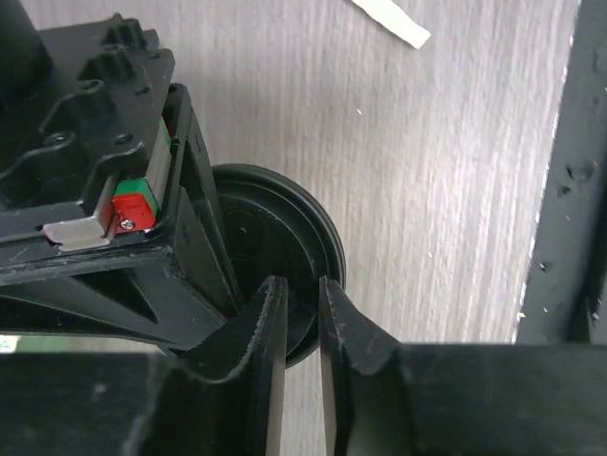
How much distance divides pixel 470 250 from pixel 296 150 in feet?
0.388

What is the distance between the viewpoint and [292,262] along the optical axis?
0.168m

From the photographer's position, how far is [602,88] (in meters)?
0.225

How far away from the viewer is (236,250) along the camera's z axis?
0.561 ft

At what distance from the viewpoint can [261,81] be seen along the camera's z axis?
23.6 centimetres

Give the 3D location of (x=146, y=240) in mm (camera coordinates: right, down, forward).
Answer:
(-31, 3, 81)

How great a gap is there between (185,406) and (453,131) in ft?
0.730

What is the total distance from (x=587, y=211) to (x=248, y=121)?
0.687 ft

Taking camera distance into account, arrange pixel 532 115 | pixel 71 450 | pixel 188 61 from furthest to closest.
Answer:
pixel 188 61
pixel 532 115
pixel 71 450

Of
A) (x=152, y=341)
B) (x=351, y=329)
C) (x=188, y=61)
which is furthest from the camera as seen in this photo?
(x=188, y=61)

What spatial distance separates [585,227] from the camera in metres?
0.240

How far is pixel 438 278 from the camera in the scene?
0.799ft

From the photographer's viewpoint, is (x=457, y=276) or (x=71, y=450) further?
(x=457, y=276)

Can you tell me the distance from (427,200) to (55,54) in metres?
0.192

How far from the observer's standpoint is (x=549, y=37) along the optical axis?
211mm

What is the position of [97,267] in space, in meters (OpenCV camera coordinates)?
(-0.042, 0.008, 0.082)

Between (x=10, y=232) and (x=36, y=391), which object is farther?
(x=10, y=232)

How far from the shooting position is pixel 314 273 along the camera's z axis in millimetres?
167

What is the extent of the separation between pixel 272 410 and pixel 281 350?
26 millimetres

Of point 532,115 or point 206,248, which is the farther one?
point 532,115

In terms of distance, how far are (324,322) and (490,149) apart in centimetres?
17.1

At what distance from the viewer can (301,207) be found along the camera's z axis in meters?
0.163

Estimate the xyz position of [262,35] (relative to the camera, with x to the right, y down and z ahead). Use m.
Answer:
(-0.023, -0.108, 0.231)
